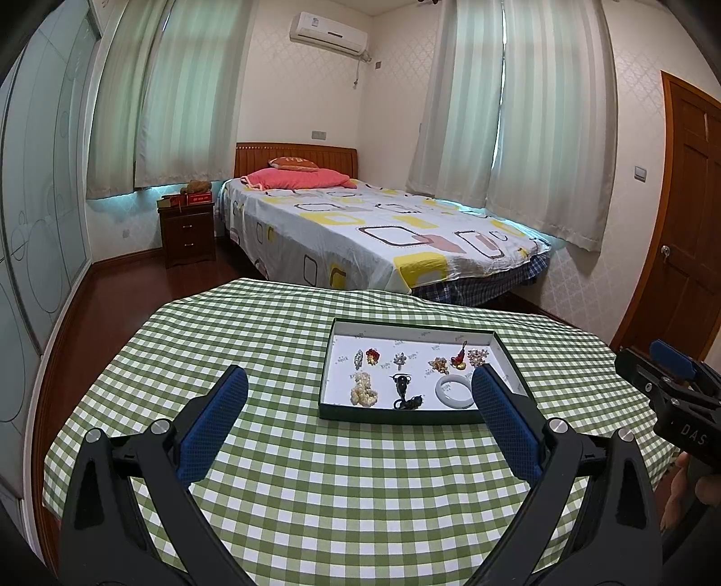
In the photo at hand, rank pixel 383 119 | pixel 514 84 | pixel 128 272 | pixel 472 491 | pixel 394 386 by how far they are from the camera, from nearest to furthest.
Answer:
1. pixel 472 491
2. pixel 394 386
3. pixel 514 84
4. pixel 128 272
5. pixel 383 119

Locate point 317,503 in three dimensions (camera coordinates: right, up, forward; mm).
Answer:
(-48, -232, 234)

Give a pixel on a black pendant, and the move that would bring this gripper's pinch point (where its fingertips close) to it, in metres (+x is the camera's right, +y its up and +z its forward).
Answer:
(402,391), offset (0.064, -0.120, 0.271)

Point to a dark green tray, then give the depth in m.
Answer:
(406, 417), 0.340 m

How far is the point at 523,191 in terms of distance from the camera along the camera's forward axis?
1.553 metres

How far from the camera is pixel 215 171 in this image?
1.983 meters

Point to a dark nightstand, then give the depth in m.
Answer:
(186,230), 1.797 m

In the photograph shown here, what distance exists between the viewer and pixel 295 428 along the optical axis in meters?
0.328

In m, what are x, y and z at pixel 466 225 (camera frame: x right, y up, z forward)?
(0.584, 0.363, 1.433)

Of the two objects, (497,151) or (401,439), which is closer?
(401,439)

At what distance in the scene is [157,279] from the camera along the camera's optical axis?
163.5cm

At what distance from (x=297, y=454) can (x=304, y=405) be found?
0.081 meters

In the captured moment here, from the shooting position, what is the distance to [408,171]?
7.943 feet

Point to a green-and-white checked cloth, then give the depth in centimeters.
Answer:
(316, 473), 27.1 centimeters

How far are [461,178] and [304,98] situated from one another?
5.771 feet

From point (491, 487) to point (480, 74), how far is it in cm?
238.2

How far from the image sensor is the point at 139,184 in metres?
1.551

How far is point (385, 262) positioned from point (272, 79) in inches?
96.85

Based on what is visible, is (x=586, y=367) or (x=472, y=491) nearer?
(x=472, y=491)

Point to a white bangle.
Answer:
[455,391]

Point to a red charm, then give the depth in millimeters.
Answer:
(460, 359), 480 millimeters

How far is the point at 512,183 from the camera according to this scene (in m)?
1.603

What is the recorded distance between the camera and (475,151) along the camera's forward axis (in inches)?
68.83
